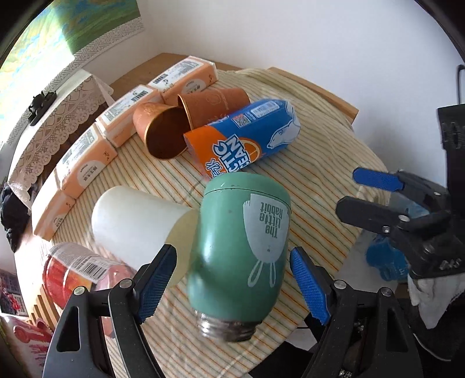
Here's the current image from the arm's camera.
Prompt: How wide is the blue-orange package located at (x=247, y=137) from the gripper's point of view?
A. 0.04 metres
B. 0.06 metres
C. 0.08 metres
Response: B.

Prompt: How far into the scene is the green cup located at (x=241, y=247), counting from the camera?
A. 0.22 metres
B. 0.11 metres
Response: B.

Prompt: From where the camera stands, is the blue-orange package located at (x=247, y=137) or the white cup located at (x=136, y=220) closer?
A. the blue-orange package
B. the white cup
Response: B.

